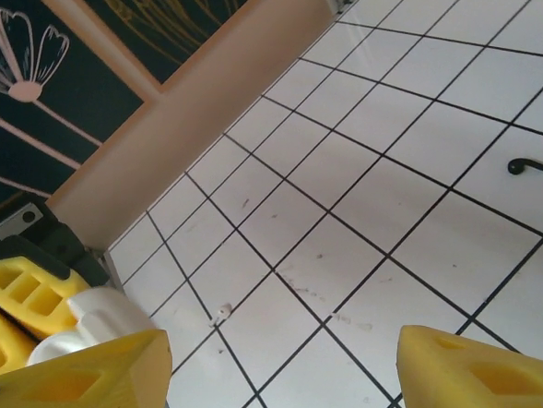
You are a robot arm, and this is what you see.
What depth does the camera see the case at pixel (97, 312) at?
1) 13 centimeters 2) 6 centimeters 3) 3 centimeters
1
From where this photo was taken, how far away is the point at (517, 252)?
1) 19 centimeters 2) 32 centimeters
2
How far off is the point at (460, 146) from whoever took this picture?
1) 119 centimeters 2) 70 centimeters 3) 41 centimeters
3
